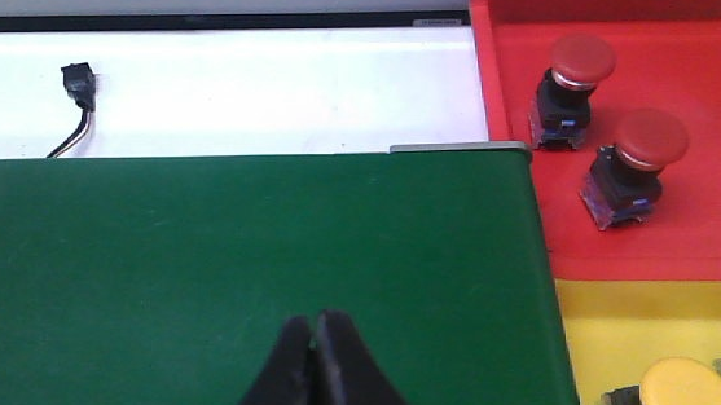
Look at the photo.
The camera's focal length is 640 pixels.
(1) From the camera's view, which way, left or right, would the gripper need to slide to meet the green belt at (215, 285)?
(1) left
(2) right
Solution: 1
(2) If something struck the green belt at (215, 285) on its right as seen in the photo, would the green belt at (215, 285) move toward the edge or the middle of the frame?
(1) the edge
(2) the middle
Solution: 1
